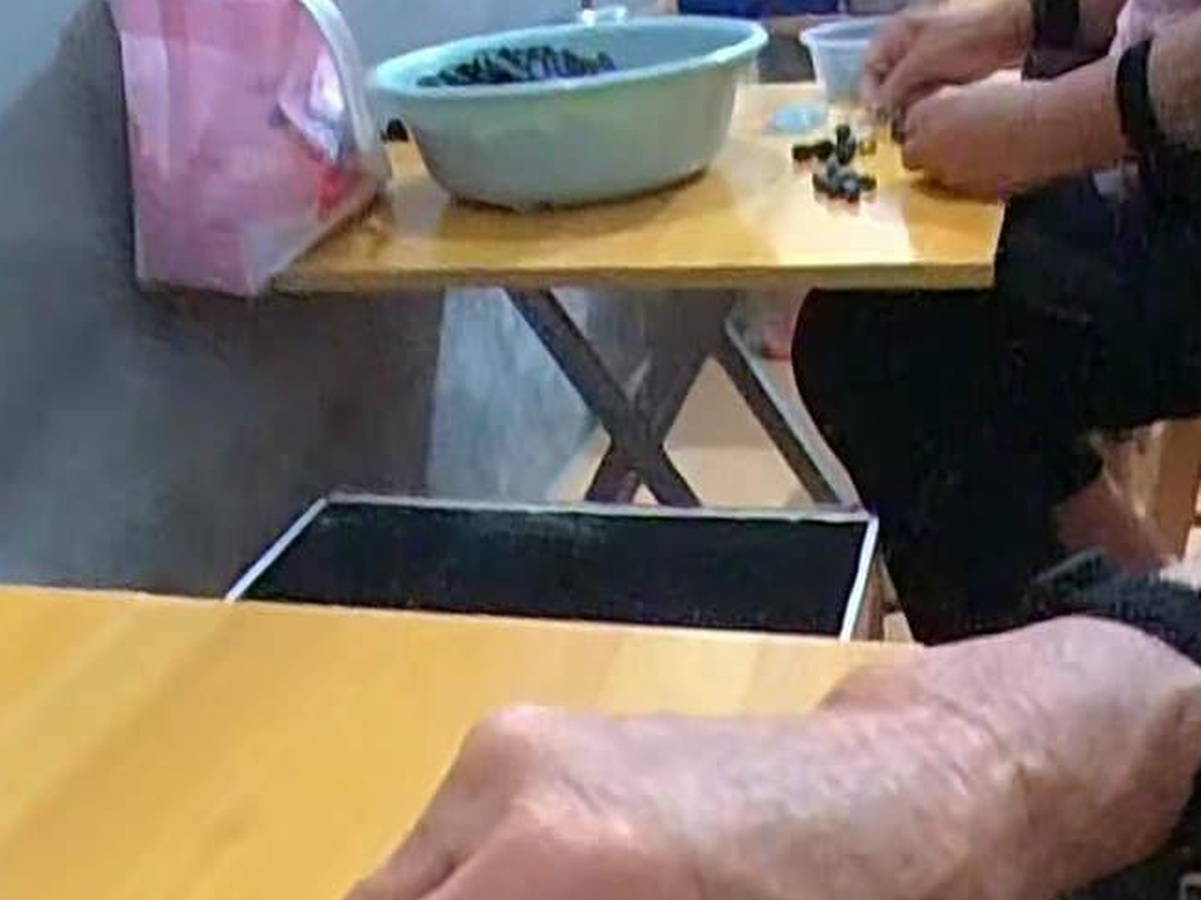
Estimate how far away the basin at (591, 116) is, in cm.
105.8
